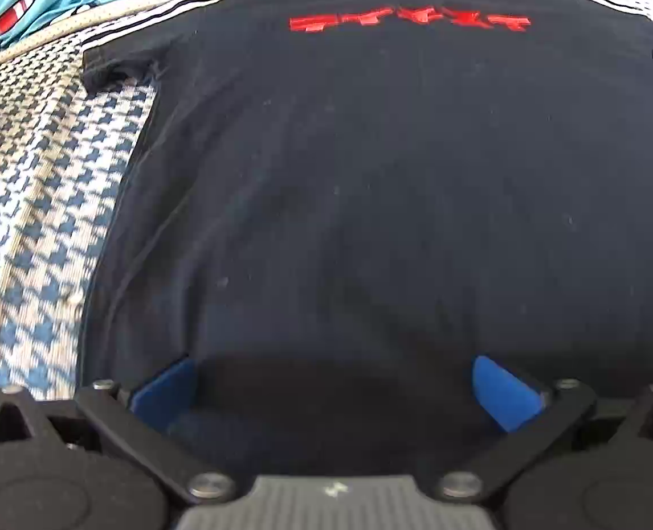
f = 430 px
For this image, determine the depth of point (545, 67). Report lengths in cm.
26.9
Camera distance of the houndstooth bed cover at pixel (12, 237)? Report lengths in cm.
19.2
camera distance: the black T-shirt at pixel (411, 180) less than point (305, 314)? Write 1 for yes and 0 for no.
0
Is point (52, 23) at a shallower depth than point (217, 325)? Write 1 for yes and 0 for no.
0
